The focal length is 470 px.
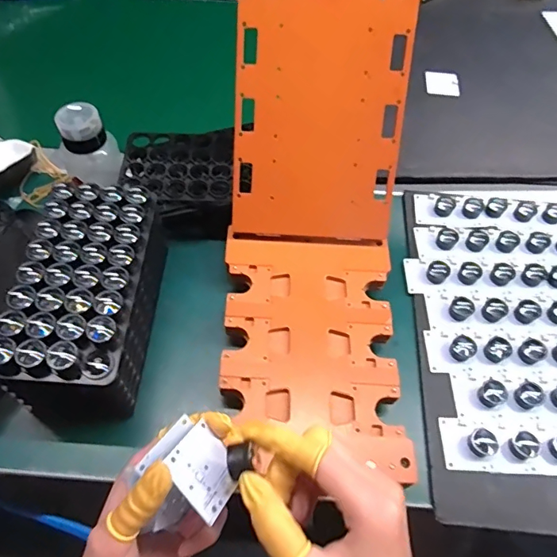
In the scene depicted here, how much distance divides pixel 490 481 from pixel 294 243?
0.28m

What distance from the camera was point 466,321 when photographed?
0.48 meters

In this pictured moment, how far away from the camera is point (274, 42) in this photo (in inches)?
16.59

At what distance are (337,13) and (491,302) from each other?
313 millimetres

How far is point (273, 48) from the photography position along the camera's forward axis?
42.3 cm

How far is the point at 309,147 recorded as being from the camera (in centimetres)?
45.8

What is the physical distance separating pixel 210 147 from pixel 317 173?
134mm

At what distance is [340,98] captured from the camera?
0.44 meters

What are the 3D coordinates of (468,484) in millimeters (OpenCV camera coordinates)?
(160, 174, 404)

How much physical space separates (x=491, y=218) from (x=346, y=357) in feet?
0.88

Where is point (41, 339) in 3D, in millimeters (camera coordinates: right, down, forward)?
(-181, 46, 348)

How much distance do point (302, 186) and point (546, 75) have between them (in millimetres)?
521

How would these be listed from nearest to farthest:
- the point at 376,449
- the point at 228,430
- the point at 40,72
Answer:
the point at 228,430, the point at 376,449, the point at 40,72

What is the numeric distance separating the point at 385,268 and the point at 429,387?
0.12 metres

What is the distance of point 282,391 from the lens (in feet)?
1.34

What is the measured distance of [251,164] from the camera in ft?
1.51

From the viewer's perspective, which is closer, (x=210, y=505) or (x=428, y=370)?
(x=210, y=505)

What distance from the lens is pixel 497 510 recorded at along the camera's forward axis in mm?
394

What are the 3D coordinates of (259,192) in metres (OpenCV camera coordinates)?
(-0.020, -0.087, 0.470)

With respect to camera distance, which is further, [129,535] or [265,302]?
[265,302]

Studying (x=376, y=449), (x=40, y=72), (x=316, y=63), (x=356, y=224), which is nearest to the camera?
(x=376, y=449)

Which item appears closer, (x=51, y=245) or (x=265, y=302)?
(x=51, y=245)

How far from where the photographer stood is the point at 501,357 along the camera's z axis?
460 millimetres
